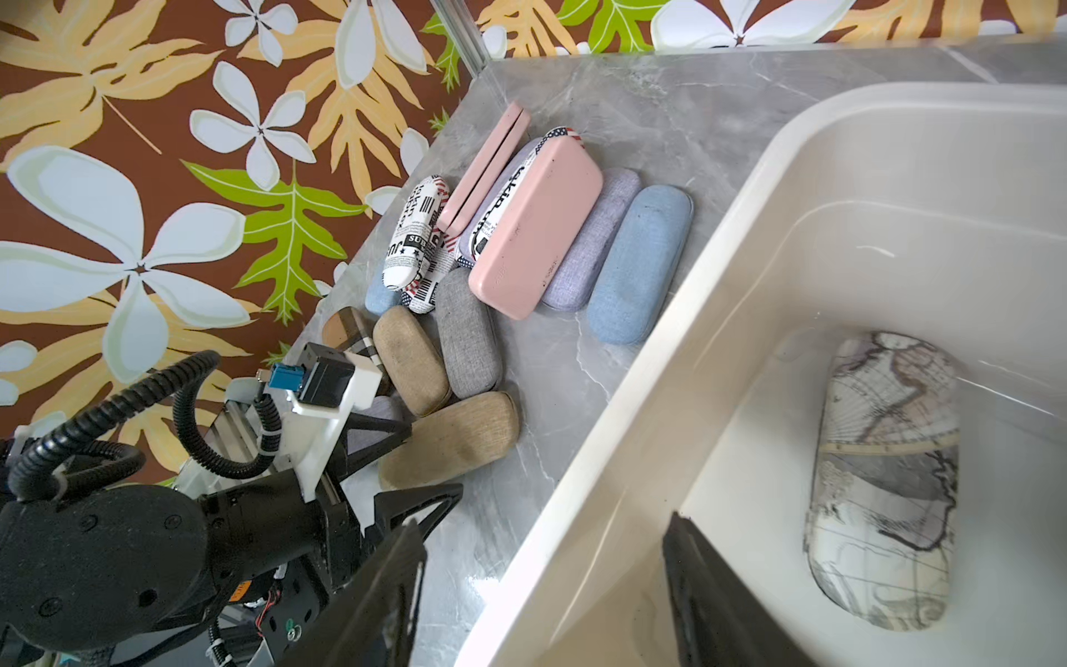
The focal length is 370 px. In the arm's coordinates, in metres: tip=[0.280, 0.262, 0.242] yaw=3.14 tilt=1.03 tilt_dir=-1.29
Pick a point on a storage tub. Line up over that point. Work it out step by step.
Storage tub: pixel (895, 223)
Where the gripper would land: (651, 553)
Offset right in the picture: about 0.154 m
Offset up in the picture: about 0.138 m
Picture right, in the arm's axes = (cos(yaw), sin(yaw)) = (cos(3.14), sin(3.14)) = (-1.000, 0.002)
Picture up, in the arm's axes = (-sin(yaw), cos(yaw)) = (-0.002, -1.000)
Move = offset right * picture right + offset up * picture up = 0.154 * (-1.000, 0.002) + 0.138 * (-0.002, -1.000) = (-0.154, -0.138) m
Goal = tip + move = (0.280, 0.262) + (-0.154, -0.138) = (0.126, 0.124) m
Length of the move = sqrt((-0.154)^2 + (-0.138)^2) = 0.207 m
Lined up to begin with (within 0.02 m)? 0.207 >= 0.02, so no
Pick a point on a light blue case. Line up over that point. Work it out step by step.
Light blue case: pixel (628, 297)
Where the gripper would land: (651, 553)
Offset right in the picture: about 0.004 m
Offset up in the picture: about 0.191 m
Picture right, in the arm's axes = (cos(yaw), sin(yaw)) = (cos(3.14), sin(3.14)) = (-1.000, 0.002)
Picture up, in the arm's axes = (-sin(yaw), cos(yaw)) = (-0.002, -1.000)
Move = offset right * picture right + offset up * picture up = 0.004 * (-1.000, 0.002) + 0.191 * (-0.002, -1.000) = (-0.004, -0.191) m
Goal = tip + move = (0.280, 0.262) + (-0.004, -0.191) = (0.276, 0.071) m
Length of the move = sqrt((-0.004)^2 + (-0.191)^2) = 0.191 m
Lined up to begin with (within 0.02 m)? 0.191 >= 0.02, so no
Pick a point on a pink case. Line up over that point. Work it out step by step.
Pink case: pixel (531, 239)
Where the gripper would land: (651, 553)
Offset right in the picture: about -0.070 m
Offset up in the picture: about 0.242 m
Picture right, in the arm's axes = (cos(yaw), sin(yaw)) = (cos(3.14), sin(3.14)) = (-1.000, 0.002)
Picture up, in the arm's axes = (-sin(yaw), cos(yaw)) = (-0.002, -1.000)
Move = offset right * picture right + offset up * picture up = -0.070 * (-1.000, 0.002) + 0.242 * (-0.002, -1.000) = (0.070, -0.242) m
Goal = tip + move = (0.280, 0.262) + (0.070, -0.242) = (0.350, 0.020) m
Length of the move = sqrt(0.070^2 + (-0.242)^2) = 0.252 m
Lined up to begin with (within 0.02 m)? 0.252 >= 0.02, so no
